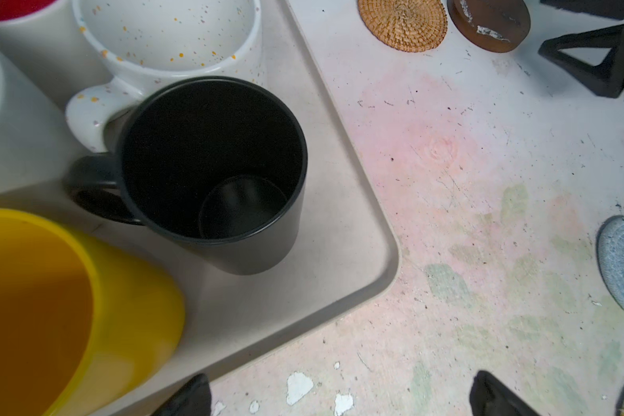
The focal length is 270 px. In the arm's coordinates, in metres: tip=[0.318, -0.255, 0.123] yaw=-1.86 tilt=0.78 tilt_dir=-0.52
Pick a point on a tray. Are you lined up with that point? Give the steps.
Tray: pixel (340, 225)
Spot straight below the gripper: (302, 347)
Error right in the image ≈ 0.028 m
Error up in the image ≈ 0.090 m
Image right, in the arm's axes = (cos(yaw), sin(yaw)) = (cos(-1.86), sin(-1.86)) = (-0.285, -0.958)
Image up, in the arm's axes = (-sin(yaw), cos(yaw)) = (0.958, -0.285)
Move = error right * image right + error up * image up = 0.028 * (-0.285, -0.958) + 0.090 * (0.958, -0.285) = (0.078, -0.052) m
New position = tip + move = (0.318, -0.255) + (0.078, -0.052) = (0.396, -0.307) m
Length of the move = sqrt(0.078^2 + (-0.052)^2) = 0.094 m
Lined up (within 0.02 m)? 0.094 >= 0.02, so no
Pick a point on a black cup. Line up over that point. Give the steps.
Black cup: pixel (216, 168)
Spot straight below the gripper: (302, 347)
Error right in the image ≈ -0.069 m
Error up in the image ≈ 0.116 m
Image right, in the arm's axes = (cos(yaw), sin(yaw)) = (cos(-1.86), sin(-1.86)) = (-0.285, -0.958)
Image up, in the arm's axes = (-sin(yaw), cos(yaw)) = (0.958, -0.285)
Move = error right * image right + error up * image up = -0.069 * (-0.285, -0.958) + 0.116 * (0.958, -0.285) = (0.131, 0.033) m
New position = tip + move = (0.318, -0.255) + (0.131, 0.033) = (0.449, -0.222) m
Length of the move = sqrt(0.131^2 + 0.033^2) = 0.135 m
Lined up before moving (within 0.02 m)? 0.135 >= 0.02, so no
